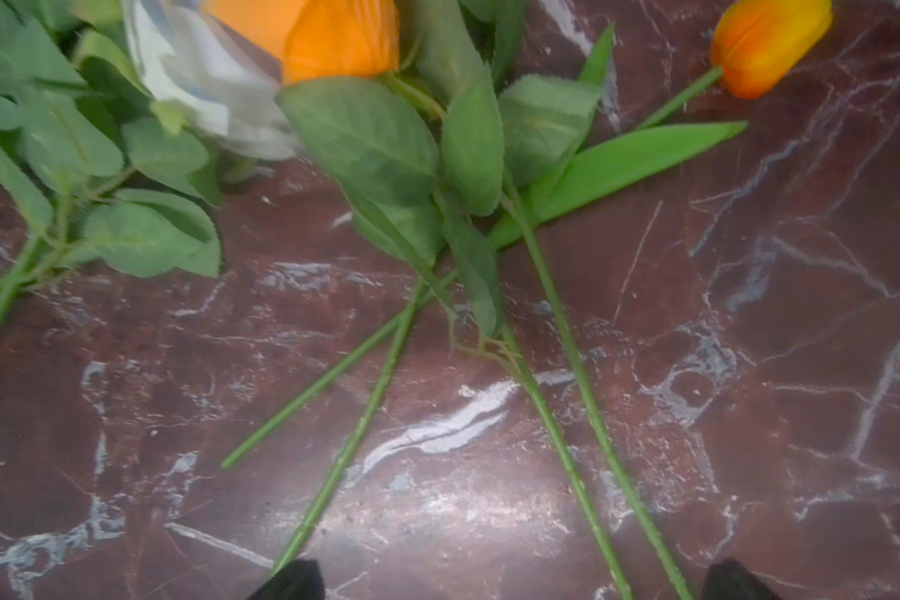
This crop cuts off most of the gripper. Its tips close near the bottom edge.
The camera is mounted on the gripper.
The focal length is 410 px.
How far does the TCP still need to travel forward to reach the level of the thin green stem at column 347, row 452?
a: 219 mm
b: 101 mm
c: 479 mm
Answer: b: 101 mm
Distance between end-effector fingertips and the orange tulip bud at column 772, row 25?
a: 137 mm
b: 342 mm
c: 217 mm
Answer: c: 217 mm
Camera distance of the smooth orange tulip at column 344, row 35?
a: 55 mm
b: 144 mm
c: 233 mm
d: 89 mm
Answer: b: 144 mm
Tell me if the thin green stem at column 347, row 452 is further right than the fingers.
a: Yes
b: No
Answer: b: No
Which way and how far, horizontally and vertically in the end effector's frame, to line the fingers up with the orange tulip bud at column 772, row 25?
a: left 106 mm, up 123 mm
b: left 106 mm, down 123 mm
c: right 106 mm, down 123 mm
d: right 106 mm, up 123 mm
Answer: d: right 106 mm, up 123 mm
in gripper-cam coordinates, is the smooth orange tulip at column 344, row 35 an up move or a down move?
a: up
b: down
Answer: a: up
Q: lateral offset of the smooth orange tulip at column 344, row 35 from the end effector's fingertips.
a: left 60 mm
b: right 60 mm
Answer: a: left 60 mm
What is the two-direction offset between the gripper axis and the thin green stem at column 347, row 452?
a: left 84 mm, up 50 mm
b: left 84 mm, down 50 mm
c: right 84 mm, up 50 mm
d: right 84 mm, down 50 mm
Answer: b: left 84 mm, down 50 mm
